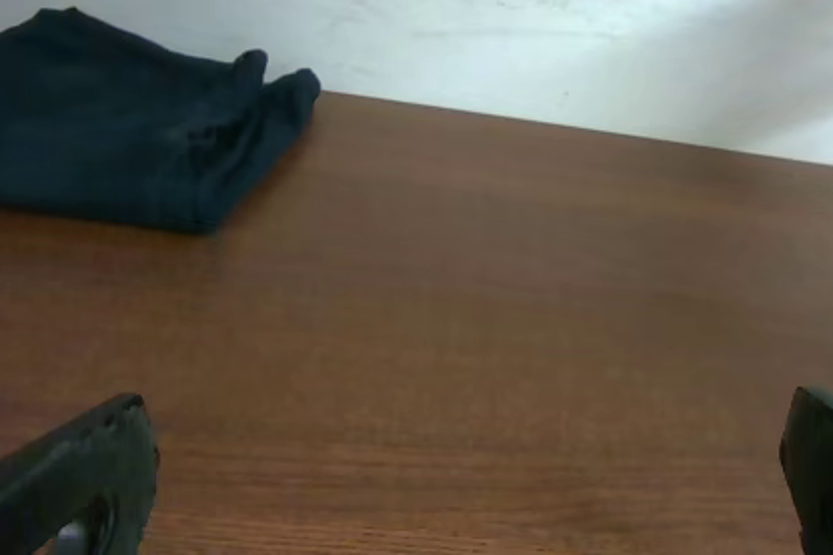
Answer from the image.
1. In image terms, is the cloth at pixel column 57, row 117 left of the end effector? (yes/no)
Yes
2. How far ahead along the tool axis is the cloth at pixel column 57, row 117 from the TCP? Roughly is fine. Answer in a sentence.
Moving straight along its axis, the tool tip reaches the level of the cloth at pixel column 57, row 117 after 32 centimetres.
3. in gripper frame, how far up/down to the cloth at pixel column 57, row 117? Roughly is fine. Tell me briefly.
Shift 6 centimetres down.
